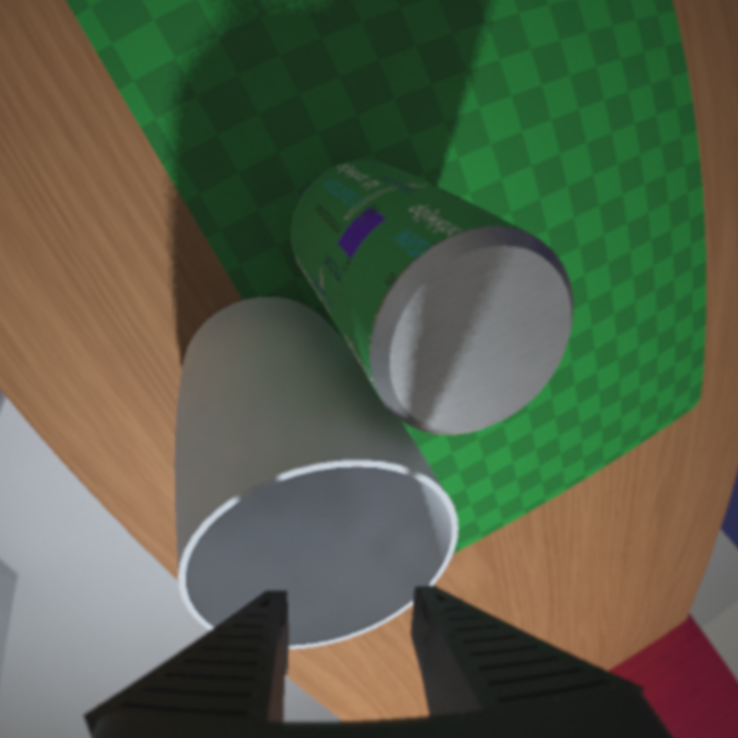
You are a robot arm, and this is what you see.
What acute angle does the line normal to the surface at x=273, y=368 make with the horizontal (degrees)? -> 1 degree
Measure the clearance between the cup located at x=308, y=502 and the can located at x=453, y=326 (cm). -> 0.7 cm
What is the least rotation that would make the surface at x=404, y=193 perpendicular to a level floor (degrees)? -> 0 degrees
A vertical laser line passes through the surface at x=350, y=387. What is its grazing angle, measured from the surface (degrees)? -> 1 degree
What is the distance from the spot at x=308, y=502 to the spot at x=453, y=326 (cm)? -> 14.0 cm
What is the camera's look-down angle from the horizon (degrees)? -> 55 degrees
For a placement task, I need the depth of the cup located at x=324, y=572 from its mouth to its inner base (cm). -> 12.8 cm
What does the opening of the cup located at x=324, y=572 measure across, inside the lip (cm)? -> 8.9 cm
